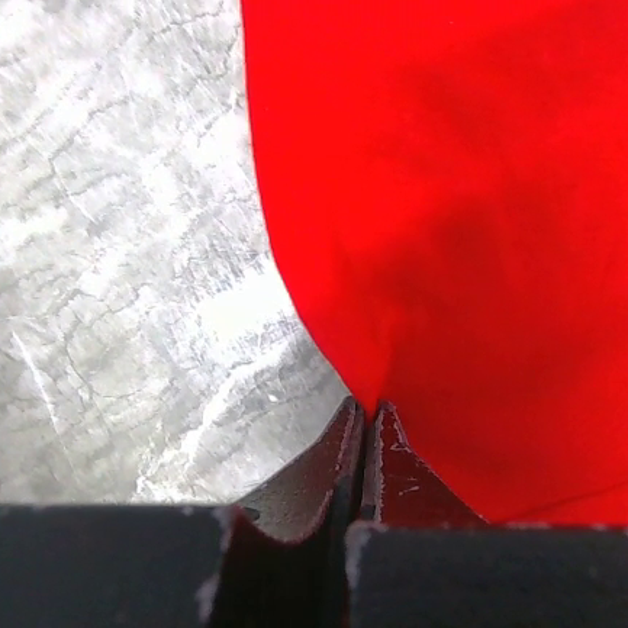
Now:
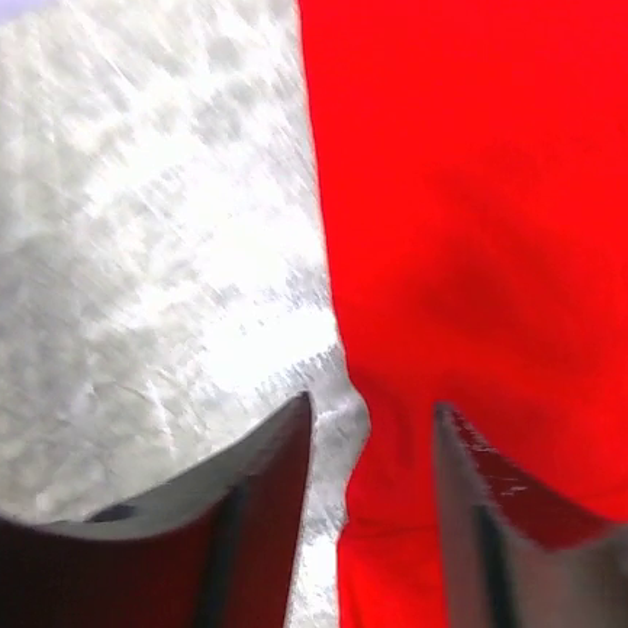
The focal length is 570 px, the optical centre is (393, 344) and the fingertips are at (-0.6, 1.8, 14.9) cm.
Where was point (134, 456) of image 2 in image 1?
[8, 430]
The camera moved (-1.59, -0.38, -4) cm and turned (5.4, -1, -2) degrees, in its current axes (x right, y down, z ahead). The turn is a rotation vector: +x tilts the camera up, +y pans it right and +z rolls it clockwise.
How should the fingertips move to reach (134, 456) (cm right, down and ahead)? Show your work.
In image 1: (8, 430)
Lens distortion: small
Without the rotation = (8, 430) rotated by (-5.4, 1, 2) degrees = (12, 471)
Parallax in x = 12 − 134 = -122 px
Pixels from centre = 12 − 393 = -381 px
Depth = (focal length × move right − pixels from centre × move ahead) ÷ parallax = (570 × (-1.59) − (-381) × (-4)) ÷ (-122) = (-906.3 − 1524) ÷ (-122) = -2430.3 ÷ (-122) = 19.9 cm
Right of the camera ≈ -9.2 cm
Down from the camera ≈ 3.9 cm
From the fingertips = (right, down, depth) − fingertips = (-9.2, 3.9, 19.9) − (-0.6, 1.8, 14.9) = (-8.6, 2.1, 5.0) cm
Would the fingertips close on that exact spot? no
